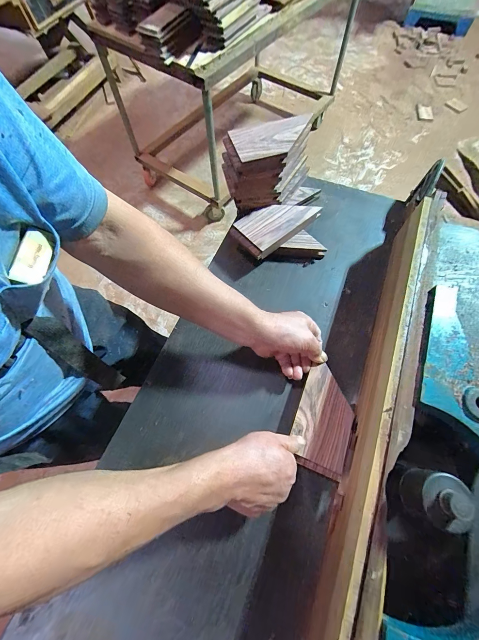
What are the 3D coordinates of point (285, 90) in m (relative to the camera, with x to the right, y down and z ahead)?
(0.333, -1.647, 1.959)

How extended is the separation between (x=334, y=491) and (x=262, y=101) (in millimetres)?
2607

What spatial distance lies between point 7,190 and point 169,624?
1.579ft

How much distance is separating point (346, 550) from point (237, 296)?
0.30 m

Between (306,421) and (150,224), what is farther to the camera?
(306,421)

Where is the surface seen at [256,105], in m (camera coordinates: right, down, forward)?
(0.130, -1.664, 2.112)

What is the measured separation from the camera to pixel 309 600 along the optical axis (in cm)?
31.8

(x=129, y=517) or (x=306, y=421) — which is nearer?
(x=129, y=517)

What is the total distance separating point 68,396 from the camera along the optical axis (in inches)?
16.19

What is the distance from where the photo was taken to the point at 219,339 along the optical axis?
1.522 ft

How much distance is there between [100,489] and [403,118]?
274.0cm

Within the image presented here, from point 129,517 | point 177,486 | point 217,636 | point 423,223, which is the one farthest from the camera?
point 423,223

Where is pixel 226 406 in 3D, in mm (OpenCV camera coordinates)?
(-21, 136, 427)

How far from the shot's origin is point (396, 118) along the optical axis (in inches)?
78.59

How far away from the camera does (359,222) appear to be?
0.56 m

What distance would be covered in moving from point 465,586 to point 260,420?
29.8 cm

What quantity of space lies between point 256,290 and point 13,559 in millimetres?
423

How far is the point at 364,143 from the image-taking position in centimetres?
184.7

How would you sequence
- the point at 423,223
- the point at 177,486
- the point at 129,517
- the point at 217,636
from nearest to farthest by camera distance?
the point at 129,517
the point at 177,486
the point at 217,636
the point at 423,223

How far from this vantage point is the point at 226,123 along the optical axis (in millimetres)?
2121

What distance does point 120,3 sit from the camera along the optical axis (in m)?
0.98

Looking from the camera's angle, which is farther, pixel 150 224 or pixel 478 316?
pixel 478 316

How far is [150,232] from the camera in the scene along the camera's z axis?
31.8 cm
